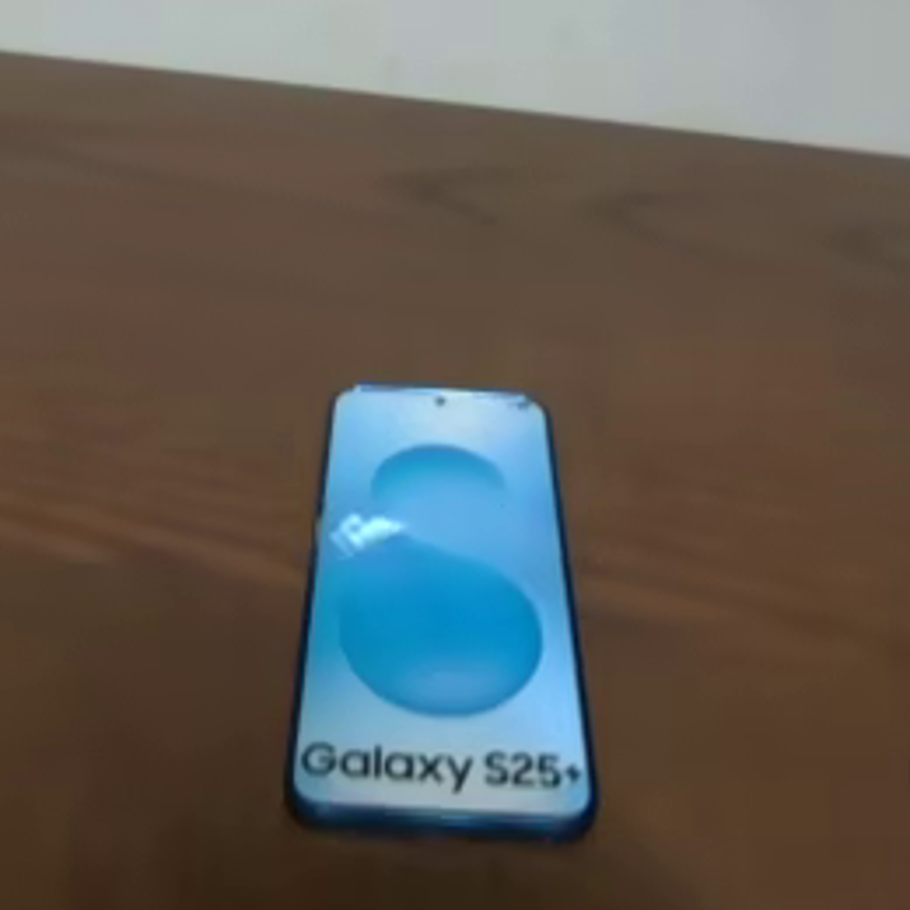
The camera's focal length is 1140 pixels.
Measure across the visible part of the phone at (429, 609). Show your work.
Actual span ~ 7.4 cm
Edge pixels: (310, 604), (576, 617)
Span in pixels = sqrt((576 - 310)**2 + (617 - 604)**2) = 266 px
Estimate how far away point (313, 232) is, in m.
0.502
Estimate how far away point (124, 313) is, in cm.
44.1
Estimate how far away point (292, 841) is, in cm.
26.7
